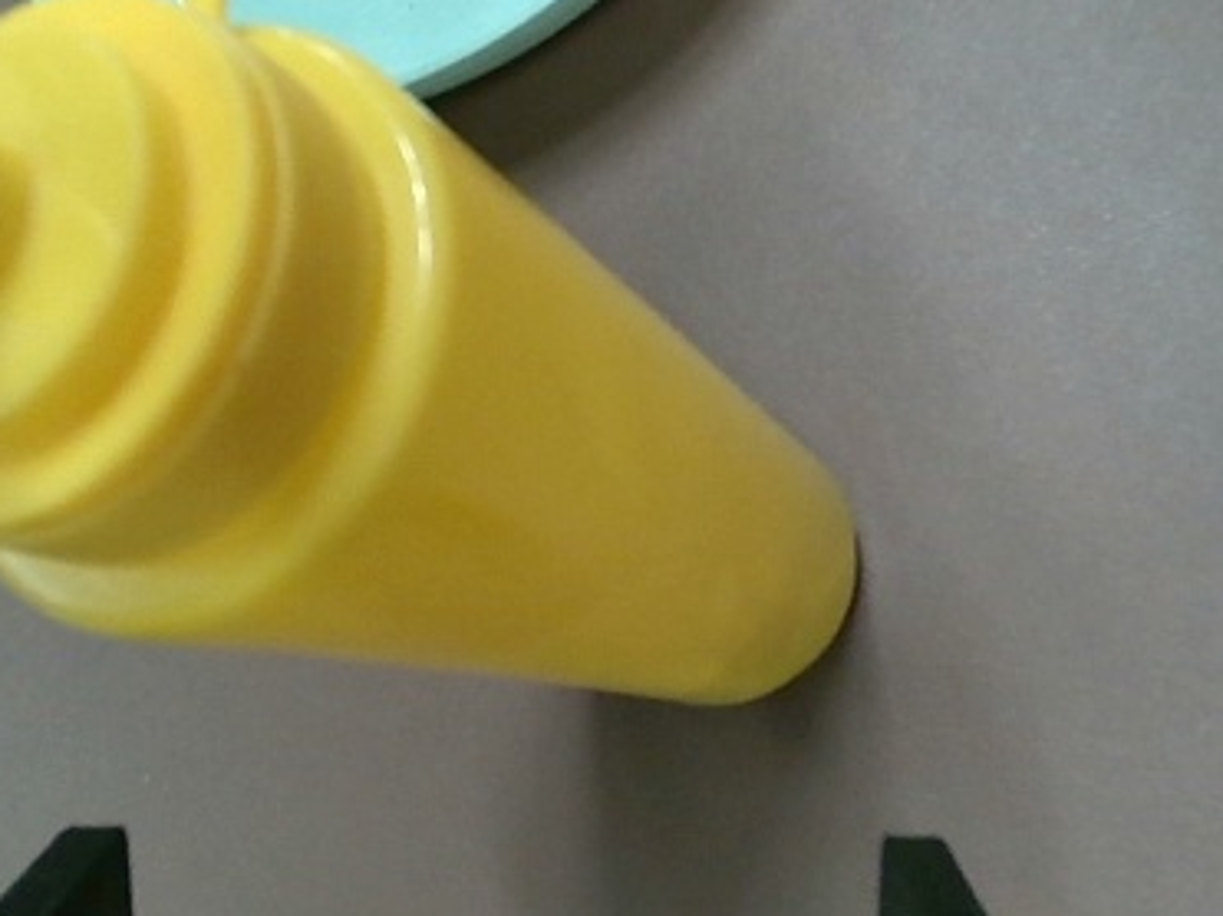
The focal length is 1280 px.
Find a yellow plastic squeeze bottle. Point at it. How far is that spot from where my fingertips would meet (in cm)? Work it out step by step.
Where the fingertips would meet: at (517, 864), depth ≈ 16.4 cm
Yellow plastic squeeze bottle: at (192, 331), depth ≈ 7.5 cm
Ahead = object depth − fingertip depth = 7.5 − 16.4 = -8.9 cm
Right of the fingertips ≈ -1.3 cm
Down from the fingertips ≈ -6.4 cm
Total distance = √(ahead² + right² + down²) = √((-8.9)² + (-1.3)² + (-6.4)²) = 11.0 cm
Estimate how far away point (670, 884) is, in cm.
20.3
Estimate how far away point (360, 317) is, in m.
0.082
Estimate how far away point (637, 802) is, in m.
0.208
